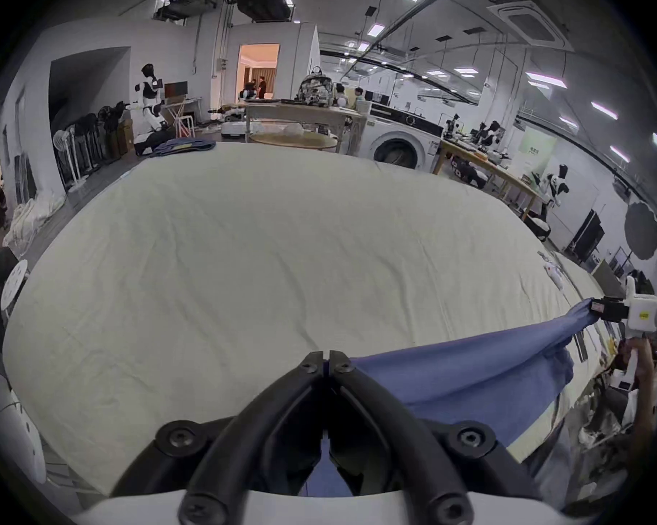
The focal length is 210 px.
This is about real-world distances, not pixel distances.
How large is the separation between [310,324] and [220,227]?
250 mm

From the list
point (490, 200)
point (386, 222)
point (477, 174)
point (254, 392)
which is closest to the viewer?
point (254, 392)

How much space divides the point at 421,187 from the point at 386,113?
31.03 inches

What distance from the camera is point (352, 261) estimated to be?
366mm

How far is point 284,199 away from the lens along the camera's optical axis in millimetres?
468

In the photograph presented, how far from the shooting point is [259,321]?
0.25m

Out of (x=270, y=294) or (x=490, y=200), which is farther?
(x=490, y=200)

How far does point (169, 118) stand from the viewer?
2448mm

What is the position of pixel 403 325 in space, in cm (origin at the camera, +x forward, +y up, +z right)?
(29.2, -9.7, 11.5)

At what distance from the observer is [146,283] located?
0.23 meters

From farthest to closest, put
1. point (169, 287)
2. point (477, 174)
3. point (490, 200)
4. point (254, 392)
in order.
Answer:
point (477, 174), point (490, 200), point (169, 287), point (254, 392)

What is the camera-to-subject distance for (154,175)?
46.3 cm

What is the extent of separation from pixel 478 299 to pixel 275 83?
648.5cm

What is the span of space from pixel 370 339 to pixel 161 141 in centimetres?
374.3

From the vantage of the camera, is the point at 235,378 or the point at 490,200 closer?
the point at 235,378

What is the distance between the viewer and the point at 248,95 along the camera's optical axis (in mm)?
2376

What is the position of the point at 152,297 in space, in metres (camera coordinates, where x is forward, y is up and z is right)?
(0.223, -0.050, -0.253)

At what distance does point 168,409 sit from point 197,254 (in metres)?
0.24

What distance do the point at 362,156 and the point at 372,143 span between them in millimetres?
122

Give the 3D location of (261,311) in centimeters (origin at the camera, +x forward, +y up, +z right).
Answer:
(25.9, -6.5, -8.9)

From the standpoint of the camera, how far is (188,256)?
0.951 feet

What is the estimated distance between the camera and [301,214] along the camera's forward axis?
0.43 metres

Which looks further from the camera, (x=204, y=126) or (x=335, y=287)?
(x=204, y=126)
